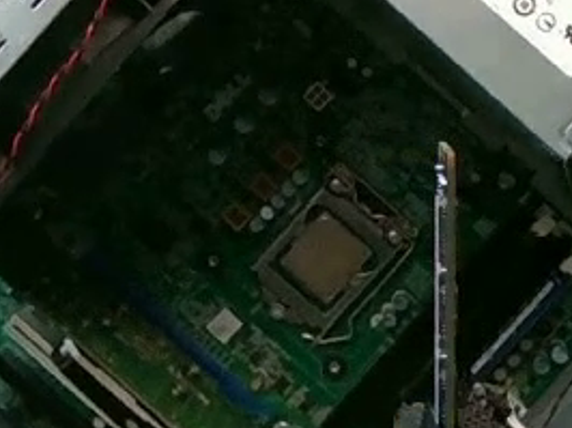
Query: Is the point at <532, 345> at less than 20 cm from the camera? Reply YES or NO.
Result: NO
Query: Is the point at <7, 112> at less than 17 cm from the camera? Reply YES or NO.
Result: NO
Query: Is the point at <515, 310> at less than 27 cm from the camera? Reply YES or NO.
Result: NO
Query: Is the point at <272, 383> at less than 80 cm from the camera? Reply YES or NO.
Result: YES
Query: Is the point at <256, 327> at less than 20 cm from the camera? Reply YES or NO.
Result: NO
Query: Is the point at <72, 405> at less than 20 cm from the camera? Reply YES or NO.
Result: NO
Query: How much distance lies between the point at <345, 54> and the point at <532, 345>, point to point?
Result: 15.8 cm
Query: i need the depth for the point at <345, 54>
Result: 39.0 cm
